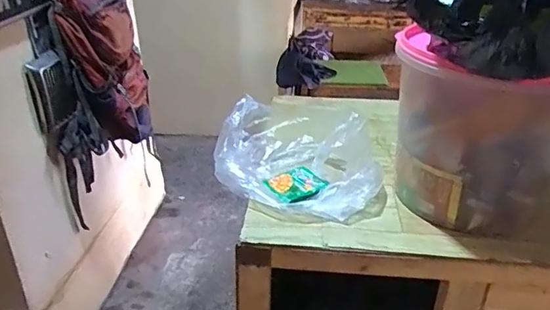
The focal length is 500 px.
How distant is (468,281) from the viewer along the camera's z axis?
0.66 metres

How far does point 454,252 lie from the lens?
65.7 cm

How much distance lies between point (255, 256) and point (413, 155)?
26.4 cm

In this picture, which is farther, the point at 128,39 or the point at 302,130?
the point at 128,39

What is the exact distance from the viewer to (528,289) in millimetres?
655

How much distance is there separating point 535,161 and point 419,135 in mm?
150

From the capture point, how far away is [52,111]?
1.65 meters

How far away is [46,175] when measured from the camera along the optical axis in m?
1.69

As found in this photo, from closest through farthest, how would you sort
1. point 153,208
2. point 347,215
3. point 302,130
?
1. point 347,215
2. point 302,130
3. point 153,208

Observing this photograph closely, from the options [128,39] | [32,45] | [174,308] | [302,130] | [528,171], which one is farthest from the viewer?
[174,308]

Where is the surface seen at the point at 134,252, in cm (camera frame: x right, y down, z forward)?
(-67.6, 47.0, 239.4)

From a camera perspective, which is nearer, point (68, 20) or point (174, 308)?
point (68, 20)

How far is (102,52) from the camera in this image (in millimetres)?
1716

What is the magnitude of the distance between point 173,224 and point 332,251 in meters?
2.01

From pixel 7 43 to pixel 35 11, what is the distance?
17.1 centimetres

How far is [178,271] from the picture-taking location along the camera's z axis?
2215 mm

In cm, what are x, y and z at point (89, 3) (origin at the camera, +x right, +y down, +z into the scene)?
(-60.6, -49.4, 162.2)

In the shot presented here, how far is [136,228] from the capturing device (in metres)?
2.39

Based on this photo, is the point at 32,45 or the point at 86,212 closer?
the point at 32,45

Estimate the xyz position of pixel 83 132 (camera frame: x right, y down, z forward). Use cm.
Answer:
(-66.4, -7.6, 171.6)

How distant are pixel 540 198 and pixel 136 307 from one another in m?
1.74

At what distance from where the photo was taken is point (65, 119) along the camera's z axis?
1.68 metres

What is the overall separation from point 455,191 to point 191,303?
1.61 m
